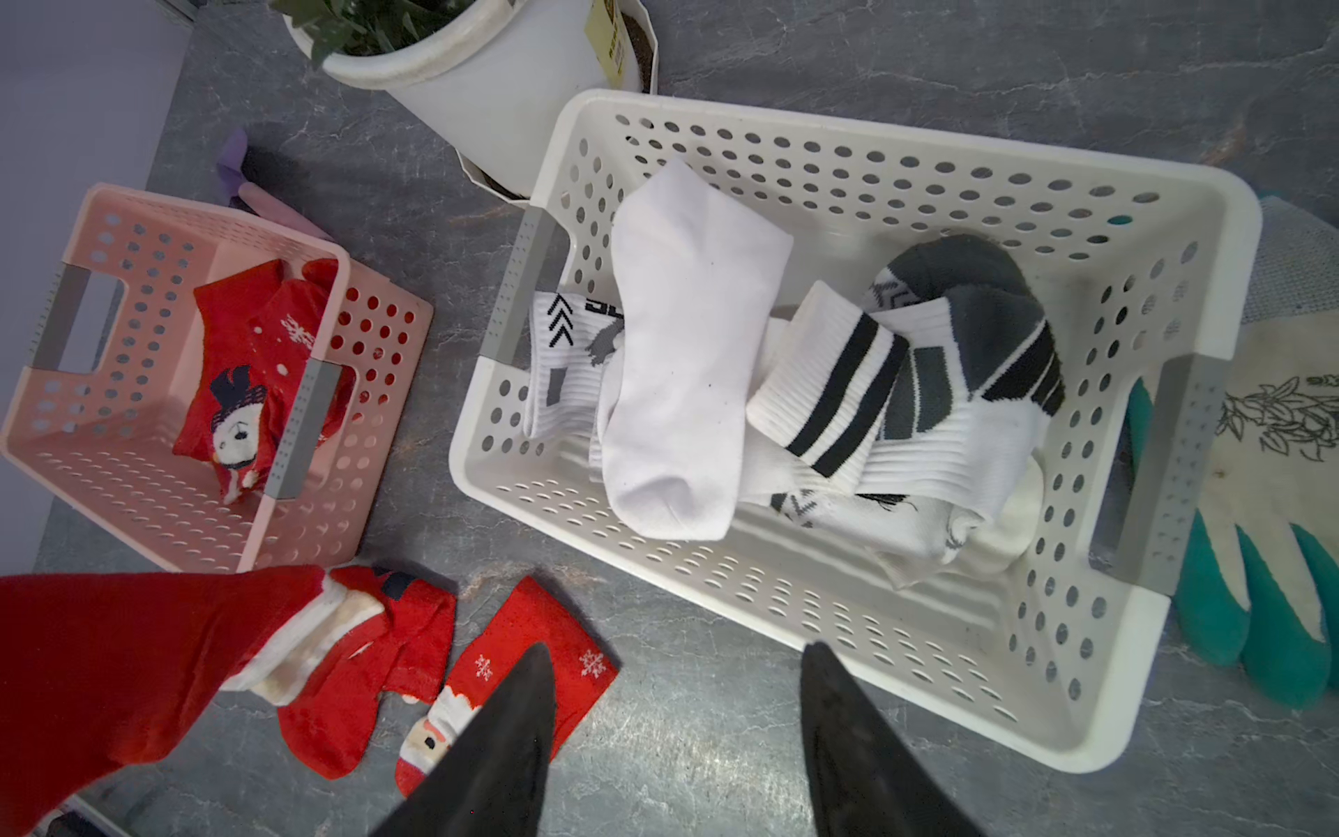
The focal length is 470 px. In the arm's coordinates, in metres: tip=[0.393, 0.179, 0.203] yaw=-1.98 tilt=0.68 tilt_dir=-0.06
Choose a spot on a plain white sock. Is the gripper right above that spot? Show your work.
Plain white sock: at (688, 347)
Going straight down, the gripper lands at: (756, 562)
Gap right in the picture ≈ -0.026 m
Gap up in the picture ≈ 0.100 m
Picture right, in the arm's axes = (cos(yaw), sin(yaw)) = (cos(-1.98), sin(-1.98)) = (-0.398, -0.917)
Picture up, in the arm's axes = (-sin(yaw), cos(yaw)) = (0.917, -0.398)
Move = gap right · picture right + gap up · picture up = -0.026 · (-0.398, -0.917) + 0.100 · (0.917, -0.398) = (0.102, -0.016) m
Target = tip + move = (0.393, 0.179) + (0.102, -0.016) = (0.495, 0.163) m
Length of the move = √(0.102² + (-0.016)²) = 0.103 m
Lined up (within 0.02 m)? 0.103 ≥ 0.02, so no
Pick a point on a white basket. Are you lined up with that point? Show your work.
White basket: at (870, 137)
Going straight down, the gripper lands at: (756, 562)
Gap right in the picture ≈ 0.059 m
Gap up in the picture ≈ 0.178 m
Picture right, in the arm's axes = (cos(yaw), sin(yaw)) = (cos(-1.98), sin(-1.98)) = (-0.398, -0.917)
Picture up, in the arm's axes = (-sin(yaw), cos(yaw)) = (0.917, -0.398)
Move = gap right · picture right + gap up · picture up = 0.059 · (-0.398, -0.917) + 0.178 · (0.917, -0.398) = (0.140, -0.125) m
Target = tip + move = (0.393, 0.179) + (0.140, -0.125) = (0.533, 0.054) m
Length of the move = √(0.140² + (-0.125)²) = 0.188 m
Lined up (within 0.02 m)? 0.188 ≥ 0.02, so no
